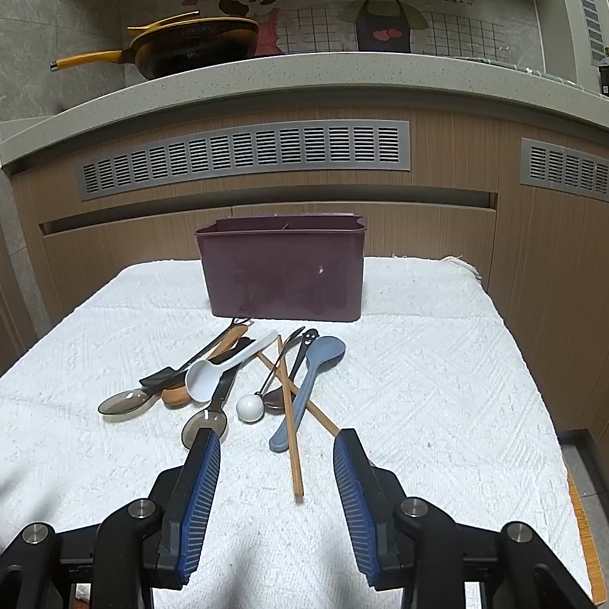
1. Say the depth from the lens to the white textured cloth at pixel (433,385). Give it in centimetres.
30.0 centimetres
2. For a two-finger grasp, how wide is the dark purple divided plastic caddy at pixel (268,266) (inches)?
7.1 inches
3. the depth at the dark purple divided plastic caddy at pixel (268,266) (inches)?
15.4 inches
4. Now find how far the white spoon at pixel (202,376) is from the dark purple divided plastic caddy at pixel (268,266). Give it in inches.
5.7 inches
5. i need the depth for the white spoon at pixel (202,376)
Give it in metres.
0.319 metres
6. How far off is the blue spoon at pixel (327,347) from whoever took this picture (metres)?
0.345 metres
